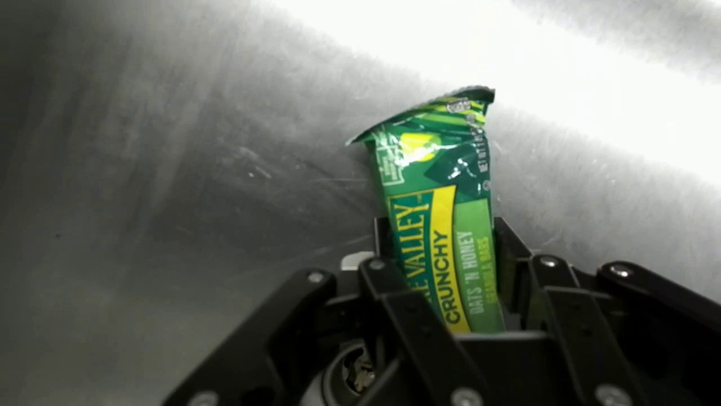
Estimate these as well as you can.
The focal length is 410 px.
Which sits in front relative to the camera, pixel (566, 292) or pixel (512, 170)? pixel (566, 292)
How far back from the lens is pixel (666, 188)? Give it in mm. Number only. 184
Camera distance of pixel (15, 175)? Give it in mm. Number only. 177
